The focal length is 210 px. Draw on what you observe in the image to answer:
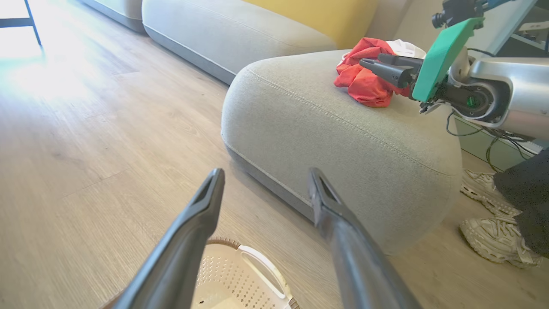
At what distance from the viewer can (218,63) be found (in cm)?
107.5

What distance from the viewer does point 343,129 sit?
42.4 centimetres

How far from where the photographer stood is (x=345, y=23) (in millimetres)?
1136

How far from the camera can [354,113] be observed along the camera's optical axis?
1.406 feet

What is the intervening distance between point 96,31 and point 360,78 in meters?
1.659

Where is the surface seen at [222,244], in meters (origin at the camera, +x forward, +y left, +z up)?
(0.364, 0.087, -0.170)

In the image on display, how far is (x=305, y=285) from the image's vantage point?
0.490 m

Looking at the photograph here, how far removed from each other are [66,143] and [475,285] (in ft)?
4.272

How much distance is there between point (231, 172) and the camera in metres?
0.701

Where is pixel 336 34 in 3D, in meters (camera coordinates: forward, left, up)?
(1.178, -0.364, 0.640)

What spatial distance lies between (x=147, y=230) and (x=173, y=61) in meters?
1.062

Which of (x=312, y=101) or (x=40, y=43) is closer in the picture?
(x=312, y=101)

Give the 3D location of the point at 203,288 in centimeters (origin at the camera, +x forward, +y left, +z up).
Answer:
(41.1, 13.6, -28.0)

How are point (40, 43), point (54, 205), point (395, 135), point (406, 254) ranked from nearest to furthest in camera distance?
point (395, 135)
point (54, 205)
point (406, 254)
point (40, 43)

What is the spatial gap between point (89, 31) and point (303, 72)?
4.983 ft

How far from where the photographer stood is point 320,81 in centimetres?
49.3

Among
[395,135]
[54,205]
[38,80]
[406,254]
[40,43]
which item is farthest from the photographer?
[40,43]

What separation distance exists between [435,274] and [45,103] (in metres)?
1.395

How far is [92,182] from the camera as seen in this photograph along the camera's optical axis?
0.549 meters

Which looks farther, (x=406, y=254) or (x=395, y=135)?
(x=406, y=254)

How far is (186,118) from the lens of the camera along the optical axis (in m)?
0.863

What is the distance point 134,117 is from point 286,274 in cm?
74.9

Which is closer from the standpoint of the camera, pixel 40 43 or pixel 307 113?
pixel 307 113
